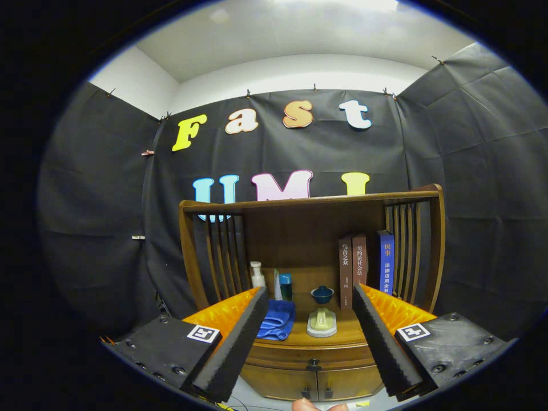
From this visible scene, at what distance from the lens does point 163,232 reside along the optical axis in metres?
1.12

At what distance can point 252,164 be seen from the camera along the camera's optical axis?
1.11 meters

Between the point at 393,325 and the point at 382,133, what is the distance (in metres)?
1.27

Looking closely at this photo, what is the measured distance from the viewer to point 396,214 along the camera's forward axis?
18.96 inches

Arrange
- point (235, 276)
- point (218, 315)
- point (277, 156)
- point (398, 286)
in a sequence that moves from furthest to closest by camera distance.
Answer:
point (277, 156) > point (235, 276) > point (398, 286) > point (218, 315)

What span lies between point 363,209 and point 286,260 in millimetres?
352

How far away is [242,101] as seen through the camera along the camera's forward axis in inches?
45.98

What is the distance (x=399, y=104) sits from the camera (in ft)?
3.20

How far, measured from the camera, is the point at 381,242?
1.395 feet

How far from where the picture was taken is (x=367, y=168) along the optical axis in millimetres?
978

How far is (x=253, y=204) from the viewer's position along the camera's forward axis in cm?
34.2

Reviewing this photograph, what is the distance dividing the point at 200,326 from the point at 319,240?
1.995 feet

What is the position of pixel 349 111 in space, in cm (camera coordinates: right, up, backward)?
(46.7, 73.4, -103.0)

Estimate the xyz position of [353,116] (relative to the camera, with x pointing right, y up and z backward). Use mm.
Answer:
(486, 689, -1022)

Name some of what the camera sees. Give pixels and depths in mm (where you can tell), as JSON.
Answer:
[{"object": "folded blue cloth", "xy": [277, 321], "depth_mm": 370}, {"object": "countertop", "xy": [340, 334], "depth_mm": 331}, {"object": "small white bottle", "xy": [257, 275], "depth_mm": 559}, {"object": "small dark knob", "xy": [313, 363]}, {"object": "teal container", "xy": [285, 285], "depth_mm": 531}]

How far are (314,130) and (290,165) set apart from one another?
30.4 cm

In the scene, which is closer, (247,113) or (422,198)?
(422,198)
